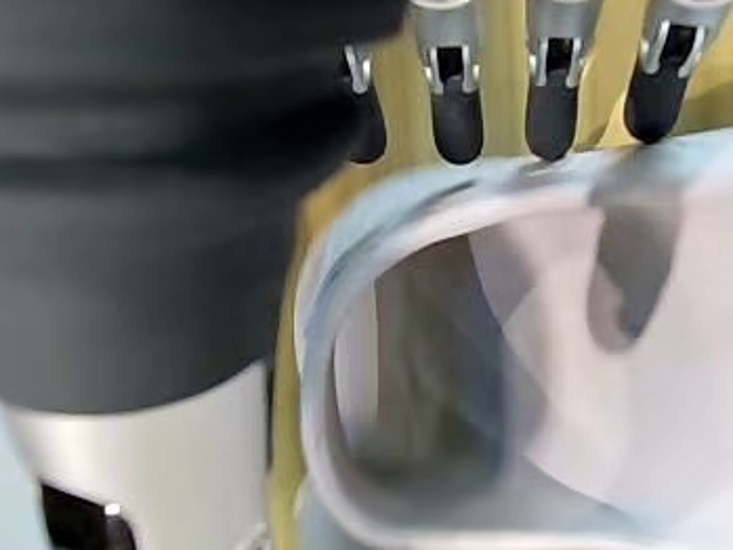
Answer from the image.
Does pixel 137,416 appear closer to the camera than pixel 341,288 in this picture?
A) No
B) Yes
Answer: B) Yes
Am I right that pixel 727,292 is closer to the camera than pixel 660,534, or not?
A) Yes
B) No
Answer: A) Yes
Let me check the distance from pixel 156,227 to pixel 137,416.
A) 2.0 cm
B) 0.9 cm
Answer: A) 2.0 cm
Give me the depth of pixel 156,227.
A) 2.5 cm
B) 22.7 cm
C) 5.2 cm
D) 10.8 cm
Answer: C) 5.2 cm
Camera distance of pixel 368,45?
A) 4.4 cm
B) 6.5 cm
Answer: B) 6.5 cm
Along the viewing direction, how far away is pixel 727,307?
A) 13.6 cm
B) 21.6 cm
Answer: A) 13.6 cm
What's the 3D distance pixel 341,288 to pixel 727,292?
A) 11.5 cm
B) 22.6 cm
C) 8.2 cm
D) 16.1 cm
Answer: C) 8.2 cm
